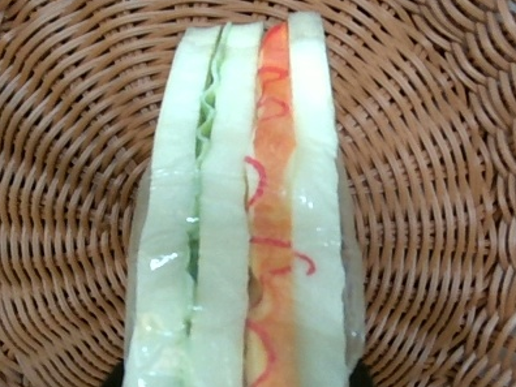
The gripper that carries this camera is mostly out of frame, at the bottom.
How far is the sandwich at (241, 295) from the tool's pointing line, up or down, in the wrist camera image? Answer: Should be 1.7 in up.
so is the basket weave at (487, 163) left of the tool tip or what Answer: no
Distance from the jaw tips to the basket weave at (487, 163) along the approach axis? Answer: About 1.6 in, forward only.
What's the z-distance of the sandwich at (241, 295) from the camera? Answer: Close to 4.6 in.
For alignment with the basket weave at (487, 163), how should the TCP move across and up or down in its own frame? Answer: Move 3.6 in right and 2.7 in up.
